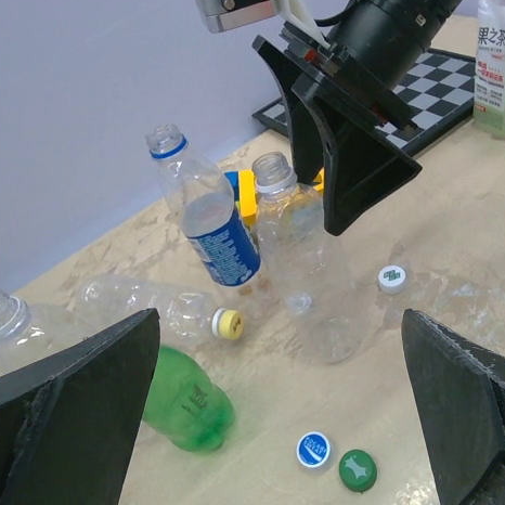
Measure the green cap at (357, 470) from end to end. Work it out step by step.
Physical size ≈ 2.9 cm
Endpoints: (344, 484), (371, 457)
Size in pixels = √((371 - 344)² + (484 - 457)²) = 38 px
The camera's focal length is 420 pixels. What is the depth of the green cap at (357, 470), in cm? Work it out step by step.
Distance = focal length · physical size / size in pixels = 420 · 2.9 / 38 = 32.1 cm
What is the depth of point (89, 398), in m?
0.10
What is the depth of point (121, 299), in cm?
47.1
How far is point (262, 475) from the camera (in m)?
0.36
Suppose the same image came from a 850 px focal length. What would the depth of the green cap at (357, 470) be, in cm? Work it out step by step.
Distance = focal length · physical size / size in pixels = 850 · 2.9 / 38 = 64.9 cm
